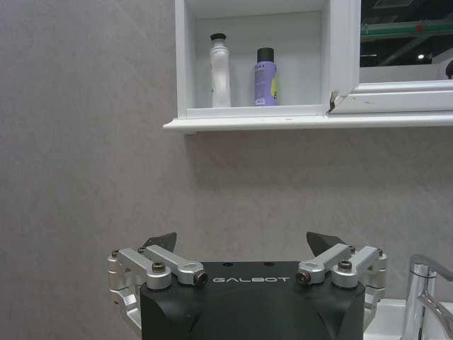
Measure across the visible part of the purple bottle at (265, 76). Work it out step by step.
Real size: about 4.4 cm
Edge pixels: (254, 76), (276, 76)
Apparent size = 276 - 254 = 22 px
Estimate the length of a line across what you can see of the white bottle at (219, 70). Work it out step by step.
Real size: about 3.6 cm
Edge pixels: (211, 70), (229, 70)
Apparent size = 229 - 211 = 18 px
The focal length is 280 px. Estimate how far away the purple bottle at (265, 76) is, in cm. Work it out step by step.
Distance from the camera = focal length * real size / apparent size = 280 * 4.4 / 22 = 56.0 cm
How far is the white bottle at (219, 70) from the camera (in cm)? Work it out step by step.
Distance from the camera = focal length * real size / apparent size = 280 * 3.6 / 18 = 56.0 cm
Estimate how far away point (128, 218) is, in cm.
67.7
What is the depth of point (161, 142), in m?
0.648
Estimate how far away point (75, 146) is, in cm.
68.1
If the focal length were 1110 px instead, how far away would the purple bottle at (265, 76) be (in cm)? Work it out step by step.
Distance from the camera = focal length * real size / apparent size = 1110 * 4.4 / 22 = 222.0 cm
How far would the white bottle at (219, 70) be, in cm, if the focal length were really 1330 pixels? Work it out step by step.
Distance from the camera = focal length * real size / apparent size = 1330 * 3.6 / 18 = 266.0 cm
